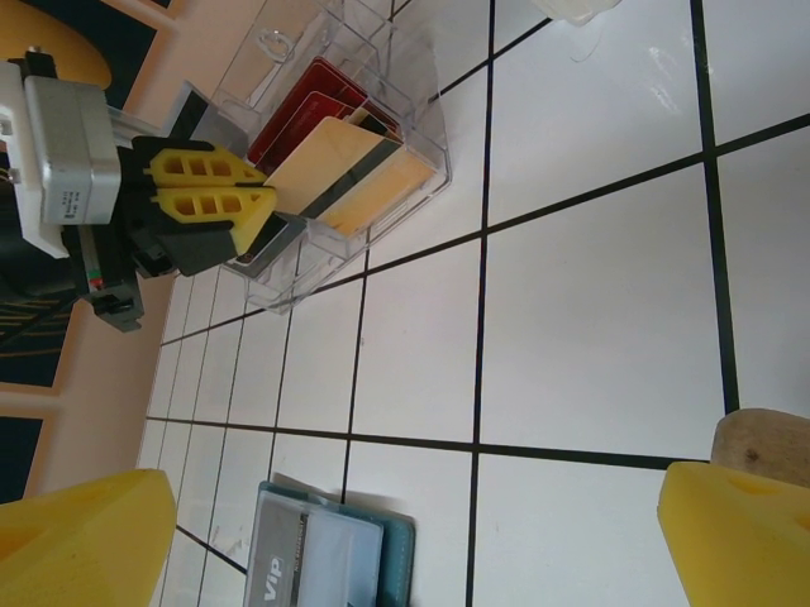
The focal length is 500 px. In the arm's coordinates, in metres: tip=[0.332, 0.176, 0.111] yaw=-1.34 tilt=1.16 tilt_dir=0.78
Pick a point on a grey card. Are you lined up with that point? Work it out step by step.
Grey card: at (309, 550)
Going straight down, the gripper lands at: (669, 506)
Offset right in the picture ≈ -0.195 m
Offset up in the picture ≈ -0.013 m
Picture right, in the arm's axes = (cos(yaw), sin(yaw)) = (cos(-1.34), sin(-1.34)) = (0.229, -0.973)
Picture up, in the arm's axes = (-sin(yaw), cos(yaw)) = (0.973, 0.229)
Move = offset right · picture right + offset up · picture up = -0.195 · (0.229, -0.973) + (-0.013) · (0.973, 0.229) = (-0.057, 0.187) m
Target = tip + move = (0.332, 0.176) + (-0.057, 0.187) = (0.275, 0.363) m
Distance to move = √((-0.057)² + 0.187²) = 0.195 m
Lined up (within 0.02 m)? 0.195 ≥ 0.02, so no
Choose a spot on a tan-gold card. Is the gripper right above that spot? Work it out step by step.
Tan-gold card: at (342, 172)
Going straight down, the gripper lands at: (669, 506)
Offset right in the picture ≈ -0.114 m
Offset up in the picture ≈ 0.177 m
Picture right, in the arm's axes = (cos(yaw), sin(yaw)) = (cos(-1.34), sin(-1.34)) = (0.229, -0.973)
Picture up, in the arm's axes = (-sin(yaw), cos(yaw)) = (0.973, 0.229)
Move = offset right · picture right + offset up · picture up = -0.114 · (0.229, -0.973) + 0.177 · (0.973, 0.229) = (0.146, 0.151) m
Target = tip + move = (0.332, 0.176) + (0.146, 0.151) = (0.478, 0.327) m
Distance to move = √(0.146² + 0.151²) = 0.210 m
Lined up (within 0.02 m)? 0.210 ≥ 0.02, so no
